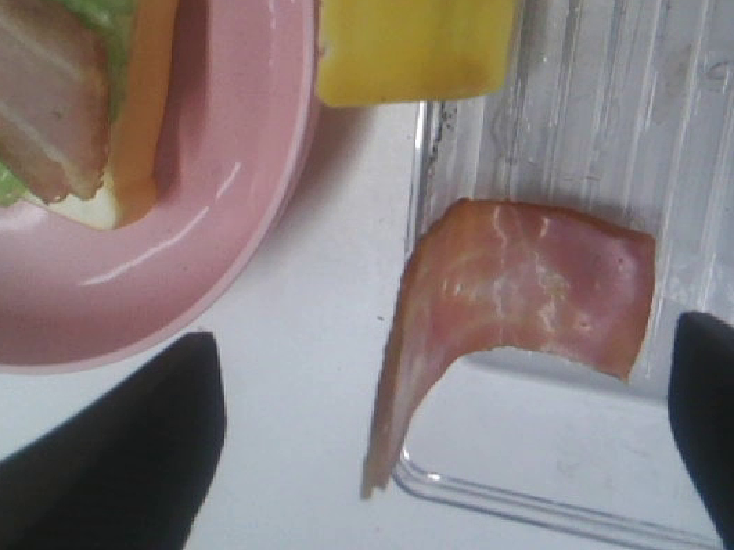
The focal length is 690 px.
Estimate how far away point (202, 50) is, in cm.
19.0
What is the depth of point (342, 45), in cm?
11.6
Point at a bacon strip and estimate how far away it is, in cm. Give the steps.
Location: (49, 58)
Edges: (50, 0), (50, 201)
Apparent span = 201 − 0 = 201 px
Physical span ≈ 5.1 cm
Depth = focal length × physical span / apparent span = 690 × 5.1 / 201 = 17.5 cm
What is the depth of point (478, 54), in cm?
14.6
